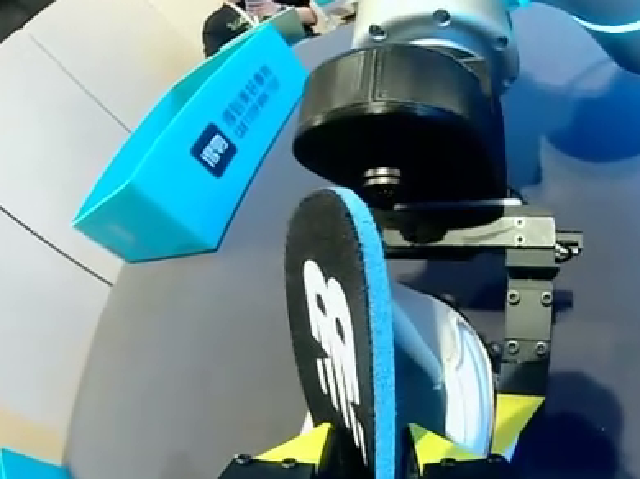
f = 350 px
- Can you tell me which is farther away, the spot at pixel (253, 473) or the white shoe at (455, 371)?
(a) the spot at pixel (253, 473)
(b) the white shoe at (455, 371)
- b
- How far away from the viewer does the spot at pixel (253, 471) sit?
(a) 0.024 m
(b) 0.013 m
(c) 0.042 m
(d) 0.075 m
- d
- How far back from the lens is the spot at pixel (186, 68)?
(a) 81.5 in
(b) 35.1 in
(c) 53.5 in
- a
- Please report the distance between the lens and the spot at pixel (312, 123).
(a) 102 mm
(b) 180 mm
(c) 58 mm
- a
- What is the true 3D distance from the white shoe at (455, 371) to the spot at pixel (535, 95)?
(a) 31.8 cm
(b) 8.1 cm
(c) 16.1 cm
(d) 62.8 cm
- a
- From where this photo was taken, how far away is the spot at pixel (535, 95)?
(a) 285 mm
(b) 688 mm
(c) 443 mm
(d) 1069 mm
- a
